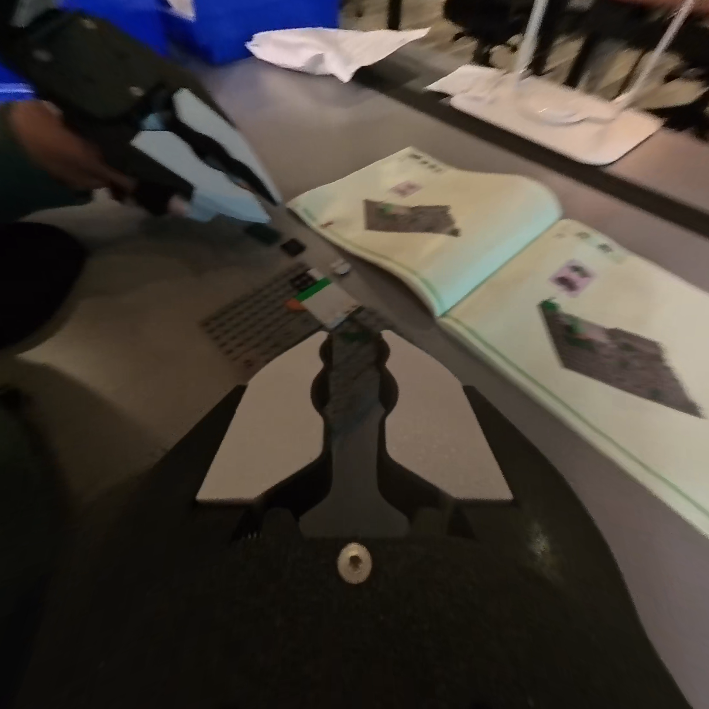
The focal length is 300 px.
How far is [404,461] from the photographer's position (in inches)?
2.78

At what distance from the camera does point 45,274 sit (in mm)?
232

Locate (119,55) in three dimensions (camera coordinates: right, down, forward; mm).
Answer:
(-151, -192, 191)

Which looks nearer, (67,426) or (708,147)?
(67,426)

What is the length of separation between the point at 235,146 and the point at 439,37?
3872 mm

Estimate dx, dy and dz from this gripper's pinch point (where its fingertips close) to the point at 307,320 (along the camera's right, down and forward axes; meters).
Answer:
(-0.033, -0.015, 0.068)

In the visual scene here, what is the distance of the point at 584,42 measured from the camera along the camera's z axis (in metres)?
1.32

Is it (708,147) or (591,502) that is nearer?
(591,502)

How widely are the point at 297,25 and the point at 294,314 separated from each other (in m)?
0.63

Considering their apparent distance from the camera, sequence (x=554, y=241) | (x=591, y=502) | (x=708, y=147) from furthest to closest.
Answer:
1. (x=708, y=147)
2. (x=554, y=241)
3. (x=591, y=502)

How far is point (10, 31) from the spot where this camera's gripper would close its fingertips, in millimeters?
250

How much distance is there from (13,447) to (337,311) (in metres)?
0.20

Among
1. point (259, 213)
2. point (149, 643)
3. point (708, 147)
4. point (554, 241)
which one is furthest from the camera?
point (708, 147)

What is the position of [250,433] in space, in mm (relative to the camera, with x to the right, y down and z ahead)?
(-27, 21, 78)

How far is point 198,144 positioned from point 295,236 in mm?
94

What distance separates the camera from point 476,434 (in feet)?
0.25

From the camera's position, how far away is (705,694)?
123 millimetres

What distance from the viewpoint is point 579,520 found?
0.194 ft

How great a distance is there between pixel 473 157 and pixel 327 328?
0.950 feet

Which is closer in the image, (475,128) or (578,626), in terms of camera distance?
(578,626)

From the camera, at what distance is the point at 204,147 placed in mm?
227

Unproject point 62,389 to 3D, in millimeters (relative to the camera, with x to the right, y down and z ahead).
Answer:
(-190, 22, 193)

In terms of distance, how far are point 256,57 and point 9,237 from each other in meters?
0.50

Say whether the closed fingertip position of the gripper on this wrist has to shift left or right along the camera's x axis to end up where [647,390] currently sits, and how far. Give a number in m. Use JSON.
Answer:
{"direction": "right", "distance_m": 0.188}

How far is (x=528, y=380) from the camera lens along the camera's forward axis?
0.19 m

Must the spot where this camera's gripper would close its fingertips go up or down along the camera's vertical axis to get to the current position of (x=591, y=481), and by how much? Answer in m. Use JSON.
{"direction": "down", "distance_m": 0.079}

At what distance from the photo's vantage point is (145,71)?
0.650 feet
